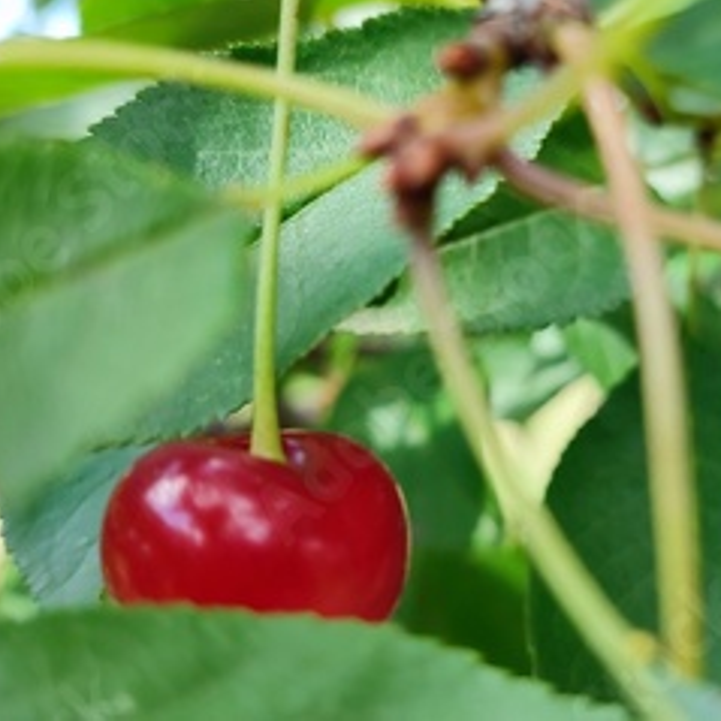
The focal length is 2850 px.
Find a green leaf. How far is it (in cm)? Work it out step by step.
Location: (312, 254)
Endpoints: (46, 598), (408, 13)
Size in the image = √((408 - 46)² + (598 - 13)²) = 688 px
Actual size ≈ 5.2 cm
Distance = focal length × actual size / size in the image = 2850 × 5.2 / 688 = 21.5 cm
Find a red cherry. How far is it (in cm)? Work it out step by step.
Location: (257, 529)
Endpoints: (104, 526), (405, 532)
Size in the image = √((405 - 104)² + (532 - 526)²) = 301 px
Actual size ≈ 2.1 cm
Distance = focal length × actual size / size in the image = 2850 × 2.1 / 301 = 19.9 cm
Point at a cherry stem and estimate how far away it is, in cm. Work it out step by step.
Location: (653, 372)
Endpoints: (580, 28), (701, 674)
Size in the image = √((701 - 580)² + (674 - 28)²) = 657 px
Actual size ≈ 3.7 cm
Distance = focal length × actual size / size in the image = 2850 × 3.7 / 657 = 16.1 cm
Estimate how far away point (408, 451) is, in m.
0.308
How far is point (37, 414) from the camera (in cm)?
16.0
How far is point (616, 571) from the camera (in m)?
0.225
